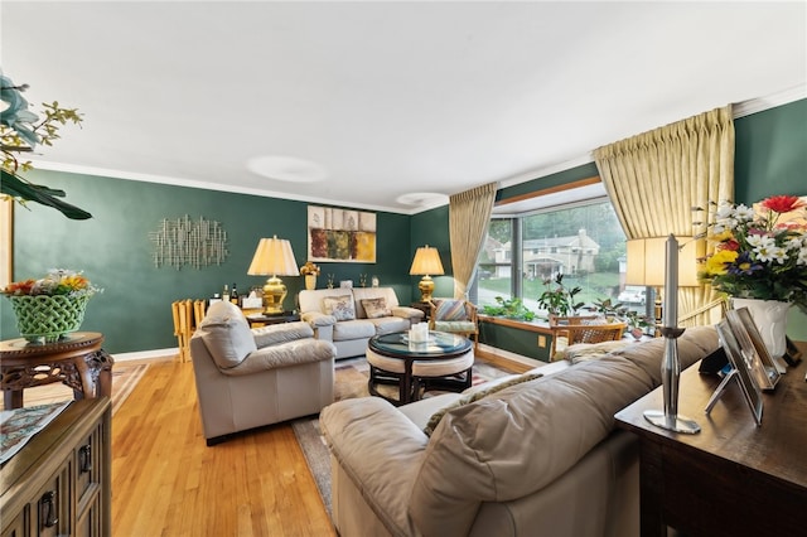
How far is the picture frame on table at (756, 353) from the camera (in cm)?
93.8
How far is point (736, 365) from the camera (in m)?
0.727
